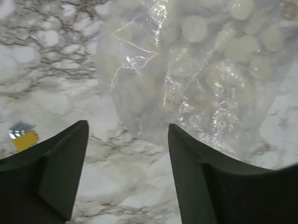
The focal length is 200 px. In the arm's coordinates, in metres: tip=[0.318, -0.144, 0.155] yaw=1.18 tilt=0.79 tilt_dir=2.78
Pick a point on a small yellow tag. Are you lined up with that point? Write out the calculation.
Small yellow tag: pixel (22, 138)
Going straight down, the gripper lands at: (133, 108)
Offset right in the image ~ -0.161 m
Offset up in the image ~ -0.043 m
Image right, in the arm's axes = (cos(yaw), sin(yaw)) = (cos(1.18), sin(1.18)) = (0.381, 0.925)
Image up, in the arm's axes = (-sin(yaw), cos(yaw)) = (-0.925, 0.381)
Move = offset right * image right + offset up * image up = -0.161 * (0.381, 0.925) + (-0.043) * (-0.925, 0.381) = (-0.022, -0.165) m
Target = tip + move = (0.318, -0.144) + (-0.022, -0.165) = (0.296, -0.309) m
Distance to move = sqrt((-0.022)**2 + (-0.165)**2) = 0.166 m
Lined up (within 0.02 m)? 0.166 >= 0.02, so no
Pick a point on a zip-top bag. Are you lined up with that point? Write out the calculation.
Zip-top bag: pixel (195, 54)
Going straight down, the gripper lands at: (133, 108)
Offset right in the image ~ 0.084 m
Offset up in the image ~ 0.074 m
Image right, in the arm's axes = (cos(yaw), sin(yaw)) = (cos(1.18), sin(1.18)) = (0.381, 0.925)
Image up, in the arm's axes = (-sin(yaw), cos(yaw)) = (-0.925, 0.381)
Move = offset right * image right + offset up * image up = 0.084 * (0.381, 0.925) + 0.074 * (-0.925, 0.381) = (-0.036, 0.106) m
Target = tip + move = (0.318, -0.144) + (-0.036, 0.106) = (0.282, -0.038) m
Distance to move = sqrt((-0.036)**2 + 0.106**2) = 0.112 m
Lined up (within 0.02 m)? 0.112 >= 0.02, so no
